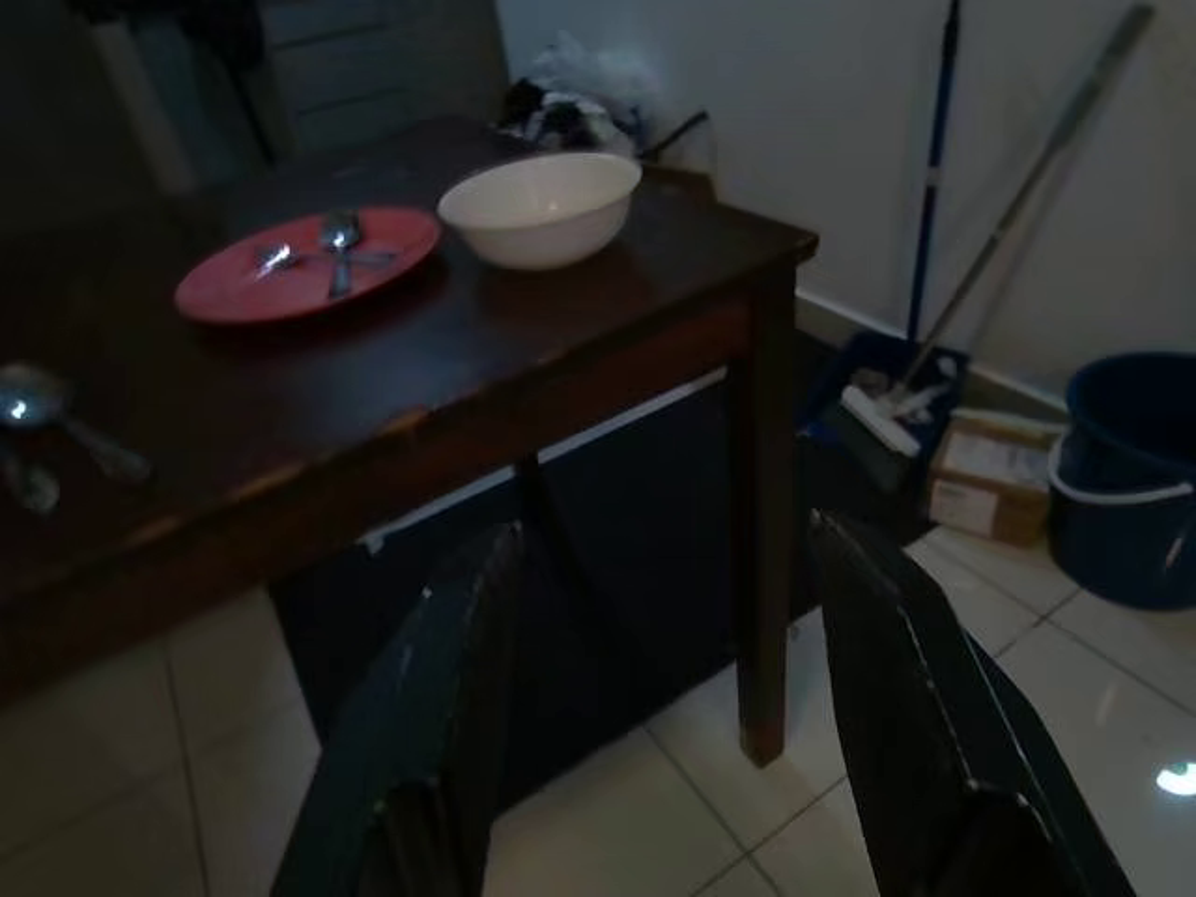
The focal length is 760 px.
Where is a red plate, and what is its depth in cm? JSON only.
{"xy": [221, 290], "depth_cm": 58.5}
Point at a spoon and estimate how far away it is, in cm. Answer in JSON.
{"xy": [34, 397], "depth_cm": 47.9}
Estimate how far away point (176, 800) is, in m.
0.99
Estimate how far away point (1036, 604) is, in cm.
109.6
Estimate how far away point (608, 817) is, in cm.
91.5
